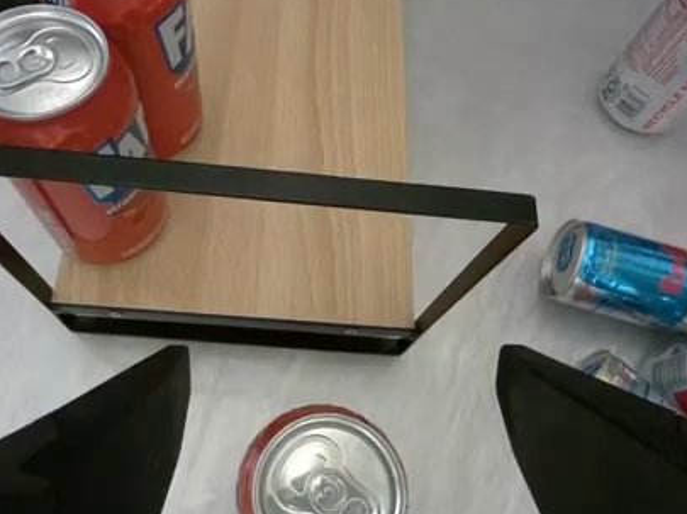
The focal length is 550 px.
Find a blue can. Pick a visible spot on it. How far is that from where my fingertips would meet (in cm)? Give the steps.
Where the fingertips would meet: at (339, 368), depth ≈ 11.0 cm
Blue can: at (635, 280), depth ≈ 31.6 cm
Ahead = object depth - fingertip depth = 31.6 - 11.0 = 20.6 cm
Right of the fingertips ≈ 19.1 cm
Down from the fingertips ≈ -1.4 cm
Straight-line distance = √(ahead² + right² + down²) = √(20.6² + 19.1² + (-1.4)²) = 28.1 cm
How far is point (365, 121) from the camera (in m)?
0.35
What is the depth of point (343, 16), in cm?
38.4
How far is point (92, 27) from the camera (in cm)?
20.3
